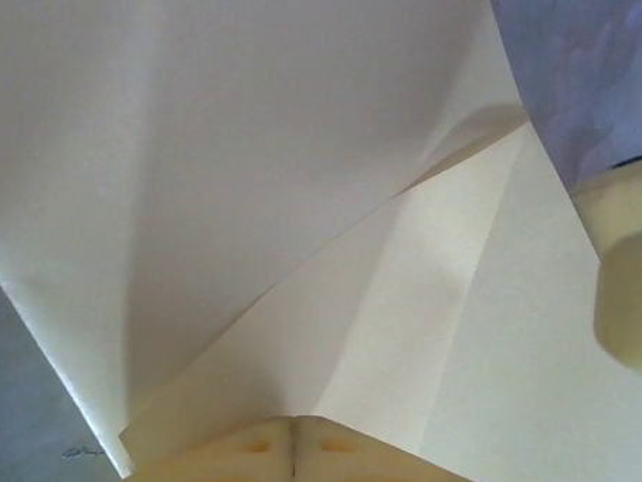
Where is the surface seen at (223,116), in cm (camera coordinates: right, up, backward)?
(-1.4, 1.7, -7.7)

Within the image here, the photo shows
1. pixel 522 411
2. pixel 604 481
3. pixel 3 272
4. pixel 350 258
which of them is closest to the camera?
pixel 3 272

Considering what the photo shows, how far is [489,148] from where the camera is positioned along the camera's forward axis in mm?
115

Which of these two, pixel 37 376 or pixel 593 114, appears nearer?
pixel 37 376

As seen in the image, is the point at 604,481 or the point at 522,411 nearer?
the point at 522,411

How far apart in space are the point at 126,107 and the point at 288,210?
0.097 feet

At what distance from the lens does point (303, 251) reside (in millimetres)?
91

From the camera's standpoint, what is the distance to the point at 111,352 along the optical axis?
72 millimetres

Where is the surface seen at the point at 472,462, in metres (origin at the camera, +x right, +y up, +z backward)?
(0.034, -0.049, -0.126)

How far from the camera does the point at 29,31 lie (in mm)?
60

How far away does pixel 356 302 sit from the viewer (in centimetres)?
10.0

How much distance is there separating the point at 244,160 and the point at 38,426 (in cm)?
4.4

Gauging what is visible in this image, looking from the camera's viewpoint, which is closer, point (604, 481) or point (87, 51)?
point (87, 51)

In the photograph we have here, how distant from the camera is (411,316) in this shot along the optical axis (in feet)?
0.36

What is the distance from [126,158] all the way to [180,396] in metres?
0.04

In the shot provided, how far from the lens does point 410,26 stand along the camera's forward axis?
9.9 cm

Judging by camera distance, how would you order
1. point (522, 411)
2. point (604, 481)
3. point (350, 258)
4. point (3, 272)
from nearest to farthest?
point (3, 272), point (350, 258), point (522, 411), point (604, 481)

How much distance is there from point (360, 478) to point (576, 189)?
8.4 centimetres

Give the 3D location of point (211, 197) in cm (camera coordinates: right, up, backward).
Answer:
(-1.5, 0.6, -7.8)

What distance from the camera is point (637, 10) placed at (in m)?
0.16

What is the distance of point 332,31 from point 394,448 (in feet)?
0.21

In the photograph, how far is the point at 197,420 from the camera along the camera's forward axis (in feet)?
0.27

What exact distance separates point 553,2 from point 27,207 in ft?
0.39
